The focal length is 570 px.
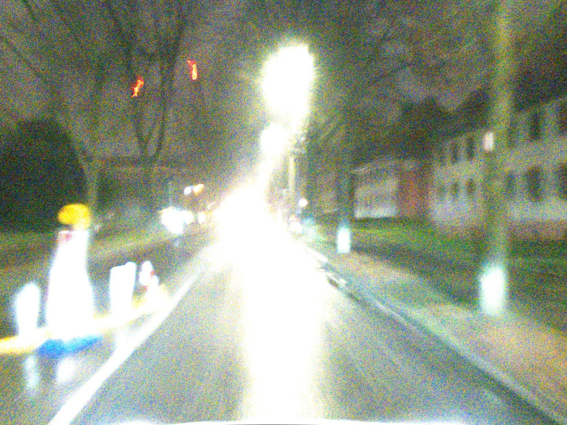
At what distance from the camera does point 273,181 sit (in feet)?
215

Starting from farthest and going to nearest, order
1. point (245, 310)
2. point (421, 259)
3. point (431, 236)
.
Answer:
1. point (431, 236)
2. point (421, 259)
3. point (245, 310)

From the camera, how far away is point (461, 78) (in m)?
8.06

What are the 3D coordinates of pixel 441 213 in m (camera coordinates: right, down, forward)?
(12.86, 0.09, 46.80)

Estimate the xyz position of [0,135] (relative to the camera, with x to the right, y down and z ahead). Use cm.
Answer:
(-1748, -451, 3487)

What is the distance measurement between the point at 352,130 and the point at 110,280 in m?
13.1

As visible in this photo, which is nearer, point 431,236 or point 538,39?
point 538,39

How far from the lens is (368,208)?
2955 inches

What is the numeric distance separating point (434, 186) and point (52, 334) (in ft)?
147

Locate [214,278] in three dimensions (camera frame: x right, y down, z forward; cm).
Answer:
(-150, 137, 1239)

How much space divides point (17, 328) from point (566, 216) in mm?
28067

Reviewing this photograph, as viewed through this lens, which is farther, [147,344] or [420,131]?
[420,131]

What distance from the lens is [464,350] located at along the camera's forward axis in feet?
20.8

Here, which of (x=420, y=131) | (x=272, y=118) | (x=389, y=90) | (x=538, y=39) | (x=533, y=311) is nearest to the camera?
(x=538, y=39)

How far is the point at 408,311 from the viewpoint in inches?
333

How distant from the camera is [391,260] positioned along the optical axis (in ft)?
48.9

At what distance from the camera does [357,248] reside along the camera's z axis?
1844 cm

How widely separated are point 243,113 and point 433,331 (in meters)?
36.1

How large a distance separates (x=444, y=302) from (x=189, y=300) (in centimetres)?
406

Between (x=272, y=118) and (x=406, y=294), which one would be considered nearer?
(x=406, y=294)

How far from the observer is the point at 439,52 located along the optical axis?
7.92 metres

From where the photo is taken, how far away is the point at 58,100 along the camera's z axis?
17.6m

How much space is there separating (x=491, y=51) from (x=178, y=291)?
6.48m
